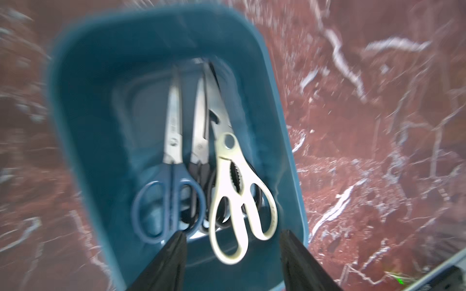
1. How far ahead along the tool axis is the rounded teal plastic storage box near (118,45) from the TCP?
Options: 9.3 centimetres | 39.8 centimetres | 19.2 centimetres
9.3 centimetres
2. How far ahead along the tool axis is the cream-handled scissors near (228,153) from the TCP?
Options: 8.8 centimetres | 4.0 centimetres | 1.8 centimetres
8.8 centimetres
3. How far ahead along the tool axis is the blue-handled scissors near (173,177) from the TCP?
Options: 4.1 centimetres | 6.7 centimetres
6.7 centimetres
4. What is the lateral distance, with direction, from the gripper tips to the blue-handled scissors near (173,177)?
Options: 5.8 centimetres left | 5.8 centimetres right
5.8 centimetres left
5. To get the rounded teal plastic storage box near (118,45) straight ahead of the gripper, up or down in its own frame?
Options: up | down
up
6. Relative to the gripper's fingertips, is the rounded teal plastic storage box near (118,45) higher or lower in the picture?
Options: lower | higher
higher
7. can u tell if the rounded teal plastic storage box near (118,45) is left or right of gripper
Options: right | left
left
